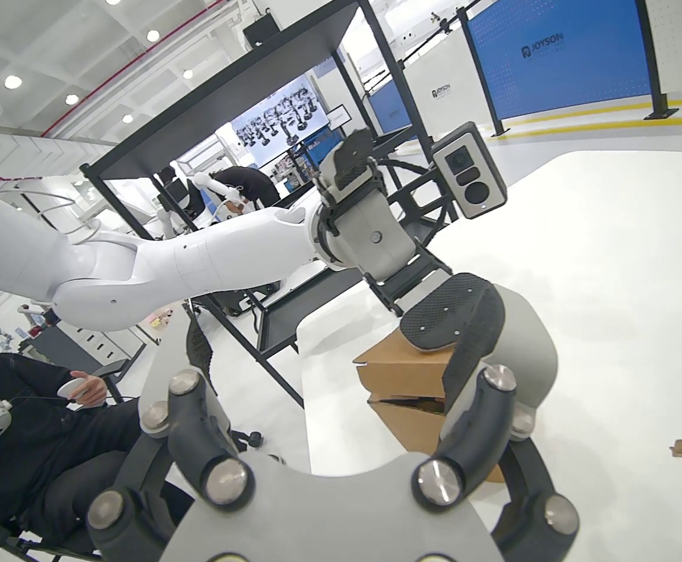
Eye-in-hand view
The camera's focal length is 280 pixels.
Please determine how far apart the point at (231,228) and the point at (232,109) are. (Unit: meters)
0.650

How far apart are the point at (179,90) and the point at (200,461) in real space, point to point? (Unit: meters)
5.865

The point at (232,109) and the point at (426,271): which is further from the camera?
point at (232,109)

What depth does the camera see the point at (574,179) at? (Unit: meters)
0.403

